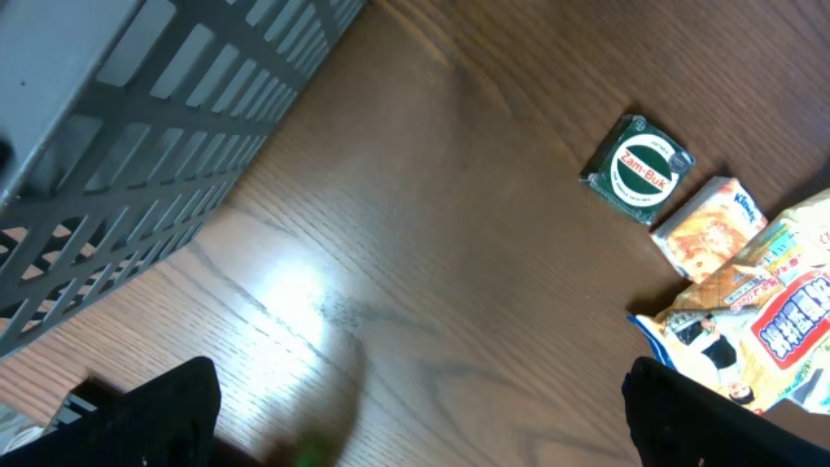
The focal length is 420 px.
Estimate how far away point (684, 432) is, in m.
0.07
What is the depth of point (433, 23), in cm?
32.8
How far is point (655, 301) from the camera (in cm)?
36.9
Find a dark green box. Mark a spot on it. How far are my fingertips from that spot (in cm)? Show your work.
Where the fingertips would meet: pixel (413, 383), depth ≈ 9.5 cm
Dark green box: pixel (636, 170), depth ≈ 32.7 cm
Ahead = object depth − fingertip depth = 32.7 − 9.5 = 23.2 cm
Right of the fingertips ≈ 17.1 cm
Down from the fingertips ≈ -8.4 cm
Distance = √(ahead² + right² + down²) = √(23.2² + 17.1² + (-8.4)²) = 30.0 cm
